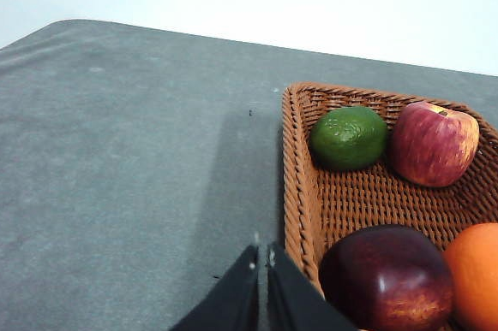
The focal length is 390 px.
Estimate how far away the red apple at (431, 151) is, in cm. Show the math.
Actual span ~ 6.8 cm
Edges: (422, 184), (443, 108)
Span in the image = sqrt((443 - 422)**2 + (184 - 108)**2) = 79 px
Distance from the camera = focal length * actual span / span in the image = 390 * 6.8 / 79 = 33.6 cm
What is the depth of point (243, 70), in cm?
59.6
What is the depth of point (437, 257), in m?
0.205
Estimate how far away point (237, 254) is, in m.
0.281
